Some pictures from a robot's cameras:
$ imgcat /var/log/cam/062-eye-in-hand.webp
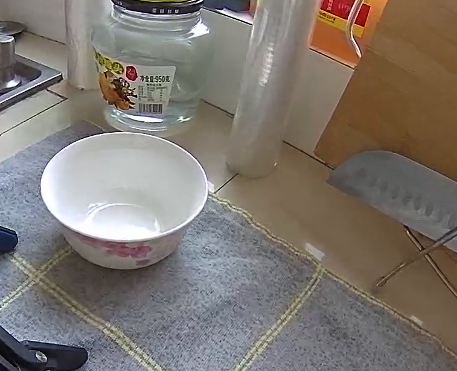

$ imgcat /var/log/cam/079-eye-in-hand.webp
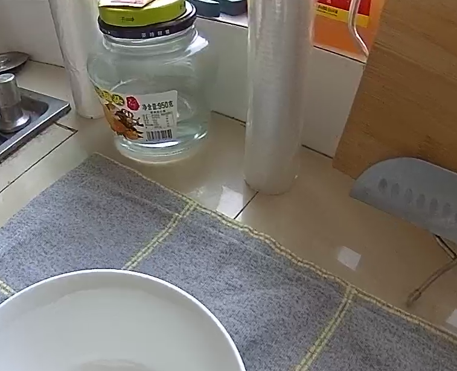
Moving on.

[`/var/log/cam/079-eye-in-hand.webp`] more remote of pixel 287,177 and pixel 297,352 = pixel 287,177
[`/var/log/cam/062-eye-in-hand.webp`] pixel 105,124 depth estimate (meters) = 0.426
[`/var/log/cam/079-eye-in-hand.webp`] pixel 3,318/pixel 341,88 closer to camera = pixel 3,318
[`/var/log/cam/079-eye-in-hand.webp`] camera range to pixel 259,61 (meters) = 0.314
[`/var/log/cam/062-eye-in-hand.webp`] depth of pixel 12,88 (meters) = 0.455
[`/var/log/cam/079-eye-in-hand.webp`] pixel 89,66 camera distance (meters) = 0.367
